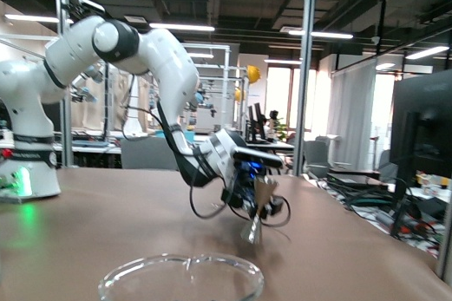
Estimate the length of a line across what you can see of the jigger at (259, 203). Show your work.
Physical size ≈ 13.7 cm
Edge pixels: (248, 241), (267, 177)
Size in the image = sqrt((267 - 248)^2 + (241 - 177)^2) = 67 px
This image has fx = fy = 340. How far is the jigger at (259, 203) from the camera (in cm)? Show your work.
Distance = focal length * physical size / size in the image = 340 * 13.7 / 67 = 69.5 cm
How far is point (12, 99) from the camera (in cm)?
91.1
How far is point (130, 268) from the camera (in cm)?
13.8
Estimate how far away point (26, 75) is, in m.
0.90
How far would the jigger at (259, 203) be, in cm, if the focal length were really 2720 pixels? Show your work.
Distance = focal length * physical size / size in the image = 2720 * 13.7 / 67 = 556.2 cm
